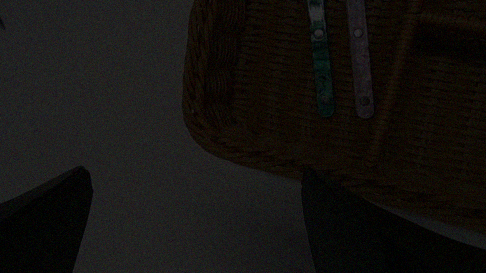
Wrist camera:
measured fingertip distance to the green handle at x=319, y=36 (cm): 17
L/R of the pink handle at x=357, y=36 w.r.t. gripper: right
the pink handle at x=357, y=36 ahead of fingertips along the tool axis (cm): 14
